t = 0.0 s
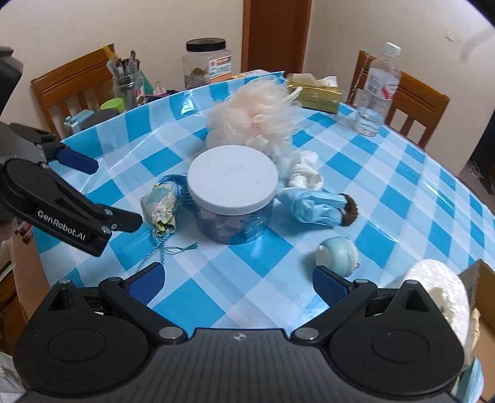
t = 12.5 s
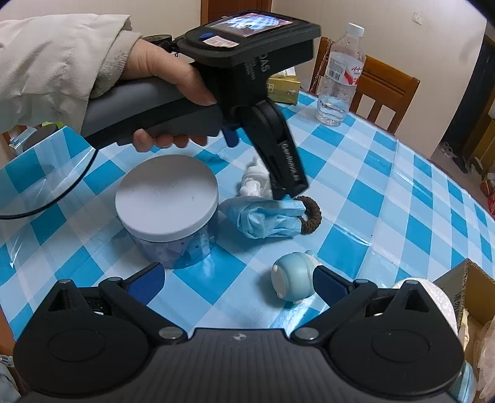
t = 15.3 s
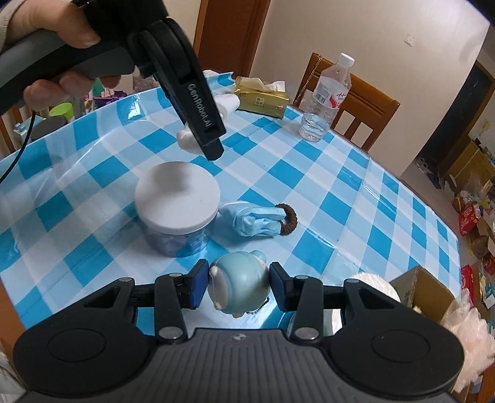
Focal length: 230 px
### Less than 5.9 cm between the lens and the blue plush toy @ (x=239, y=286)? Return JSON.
{"estimate": false}

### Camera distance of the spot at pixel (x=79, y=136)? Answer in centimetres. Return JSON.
{"estimate_cm": 31}

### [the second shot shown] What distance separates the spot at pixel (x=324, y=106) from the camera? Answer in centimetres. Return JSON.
{"estimate_cm": 41}

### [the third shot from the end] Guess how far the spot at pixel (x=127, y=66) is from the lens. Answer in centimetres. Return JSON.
{"estimate_cm": 35}

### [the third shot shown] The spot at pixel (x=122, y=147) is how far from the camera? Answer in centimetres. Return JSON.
{"estimate_cm": 37}

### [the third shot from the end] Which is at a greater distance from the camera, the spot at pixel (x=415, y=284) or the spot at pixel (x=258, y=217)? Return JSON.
{"estimate": "spot at pixel (x=258, y=217)"}

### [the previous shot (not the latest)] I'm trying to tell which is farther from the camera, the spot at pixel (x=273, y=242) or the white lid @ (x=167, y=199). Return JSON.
{"estimate": "spot at pixel (x=273, y=242)"}

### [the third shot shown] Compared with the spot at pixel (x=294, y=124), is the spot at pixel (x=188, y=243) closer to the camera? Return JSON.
{"estimate": true}

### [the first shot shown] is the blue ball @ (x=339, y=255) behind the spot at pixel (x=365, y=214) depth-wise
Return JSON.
{"estimate": false}

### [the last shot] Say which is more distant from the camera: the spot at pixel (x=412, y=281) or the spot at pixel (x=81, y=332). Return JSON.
{"estimate": "spot at pixel (x=412, y=281)"}

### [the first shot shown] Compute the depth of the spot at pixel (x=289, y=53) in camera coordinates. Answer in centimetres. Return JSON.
{"estimate_cm": 177}

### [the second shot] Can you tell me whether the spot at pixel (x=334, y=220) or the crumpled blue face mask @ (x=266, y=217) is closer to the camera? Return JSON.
{"estimate": "crumpled blue face mask @ (x=266, y=217)"}

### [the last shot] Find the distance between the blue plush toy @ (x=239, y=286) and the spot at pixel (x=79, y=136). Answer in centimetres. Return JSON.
{"estimate_cm": 38}

